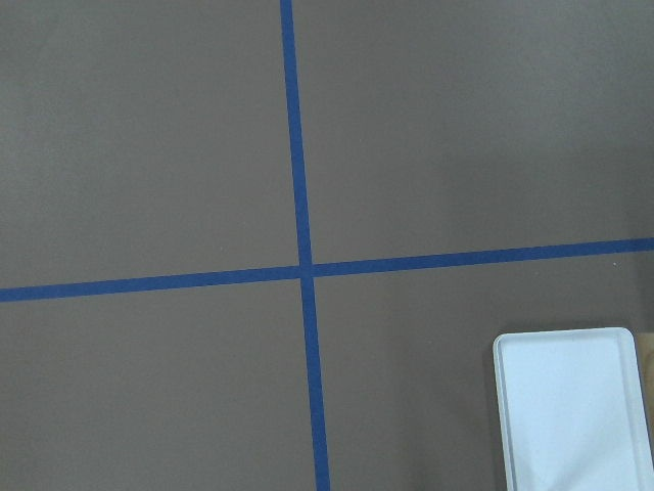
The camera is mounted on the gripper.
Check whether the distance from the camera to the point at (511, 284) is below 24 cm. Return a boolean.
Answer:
False
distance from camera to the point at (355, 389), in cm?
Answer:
It's 35.2 cm away.
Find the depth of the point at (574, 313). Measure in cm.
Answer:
I'd estimate 36.6 cm.
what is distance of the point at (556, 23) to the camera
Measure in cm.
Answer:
The depth is 40.8 cm.
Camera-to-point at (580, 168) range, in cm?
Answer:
Its depth is about 38.6 cm.
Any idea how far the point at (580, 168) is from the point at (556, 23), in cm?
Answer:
Around 13.1 cm.
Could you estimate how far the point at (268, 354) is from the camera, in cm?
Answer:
It's about 35.5 cm away.
